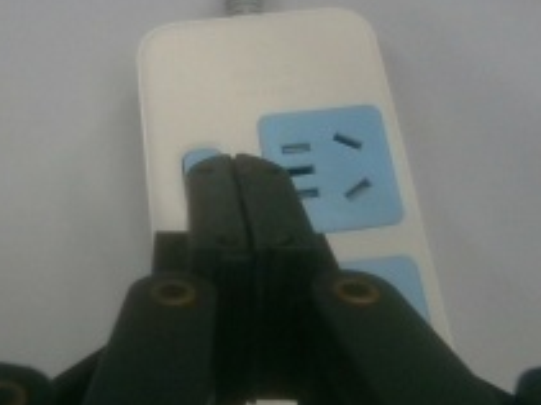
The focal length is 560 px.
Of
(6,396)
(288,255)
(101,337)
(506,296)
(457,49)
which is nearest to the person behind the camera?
(6,396)

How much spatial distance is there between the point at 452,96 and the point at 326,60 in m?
0.058

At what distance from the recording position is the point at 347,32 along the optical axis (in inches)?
6.56

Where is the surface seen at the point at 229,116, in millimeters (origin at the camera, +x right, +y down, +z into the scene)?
(-12, -24, 154)

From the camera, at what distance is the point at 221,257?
0.257 ft

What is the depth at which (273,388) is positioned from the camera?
0.272 feet

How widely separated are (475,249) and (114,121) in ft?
0.400

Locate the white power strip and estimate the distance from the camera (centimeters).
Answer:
(283, 73), 16.0 centimeters

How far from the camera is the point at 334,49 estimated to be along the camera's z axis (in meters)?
0.164

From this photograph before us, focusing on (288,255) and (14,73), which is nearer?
(288,255)

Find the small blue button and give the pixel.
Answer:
(193, 155)

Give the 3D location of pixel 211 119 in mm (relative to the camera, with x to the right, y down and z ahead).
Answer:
(-17, -23, 153)

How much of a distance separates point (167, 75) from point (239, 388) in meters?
0.100

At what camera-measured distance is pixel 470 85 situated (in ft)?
0.662

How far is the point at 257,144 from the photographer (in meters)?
0.153

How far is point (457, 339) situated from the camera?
0.584ft

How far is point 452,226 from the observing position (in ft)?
0.614

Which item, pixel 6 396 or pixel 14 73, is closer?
pixel 6 396

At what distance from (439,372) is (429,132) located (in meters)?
0.144
